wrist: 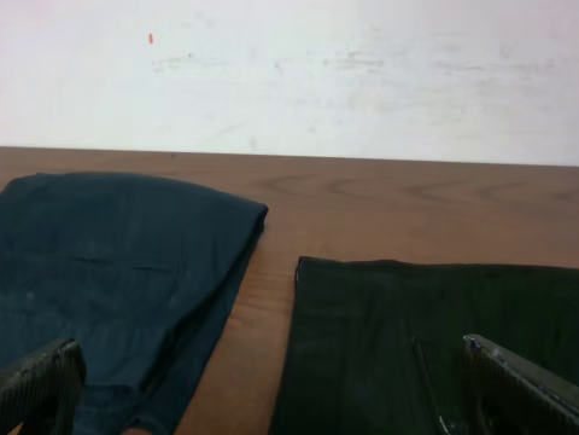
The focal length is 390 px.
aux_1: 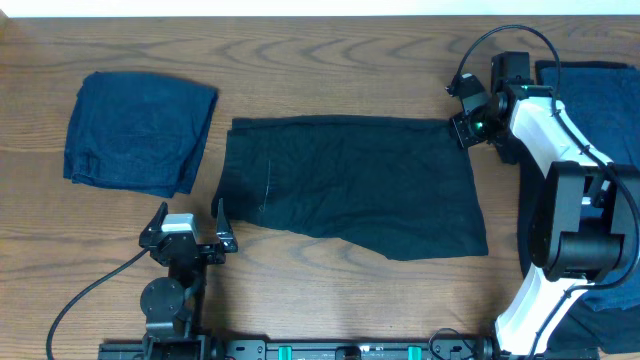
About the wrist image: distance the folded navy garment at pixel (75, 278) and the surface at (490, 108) 56.4 centimeters
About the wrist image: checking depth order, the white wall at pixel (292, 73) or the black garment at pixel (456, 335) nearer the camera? The black garment
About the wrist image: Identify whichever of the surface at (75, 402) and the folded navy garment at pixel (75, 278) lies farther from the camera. The folded navy garment at pixel (75, 278)
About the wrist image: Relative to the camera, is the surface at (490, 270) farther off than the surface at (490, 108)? Nope
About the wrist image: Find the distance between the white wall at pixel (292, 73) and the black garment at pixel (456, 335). 39.1 centimeters
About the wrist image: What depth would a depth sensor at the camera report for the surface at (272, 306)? 33.6 centimeters
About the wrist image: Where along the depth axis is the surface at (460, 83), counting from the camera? 54.9 centimeters
